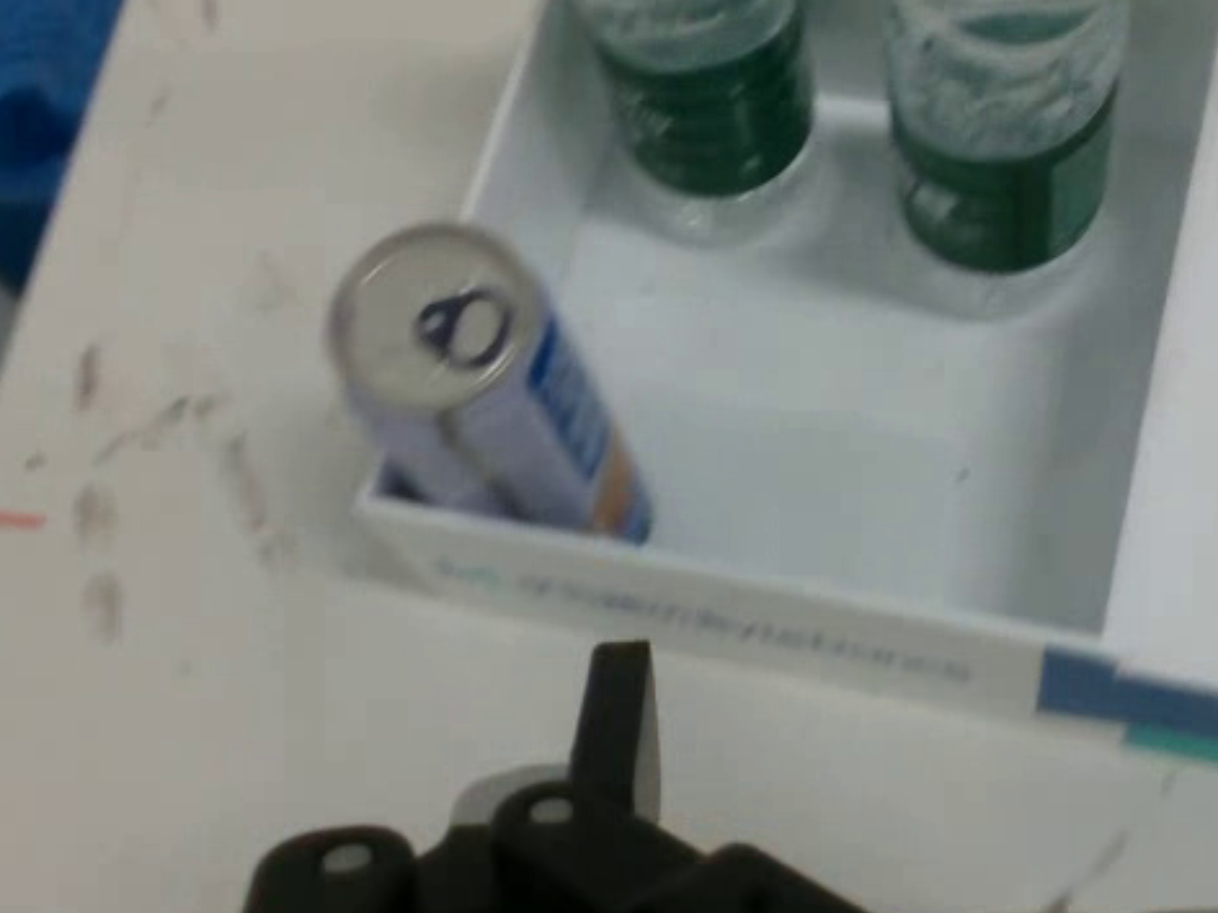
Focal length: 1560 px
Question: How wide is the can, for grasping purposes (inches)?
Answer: 2.1 inches.

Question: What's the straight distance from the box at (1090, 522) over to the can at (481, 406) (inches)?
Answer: 7.6 inches.

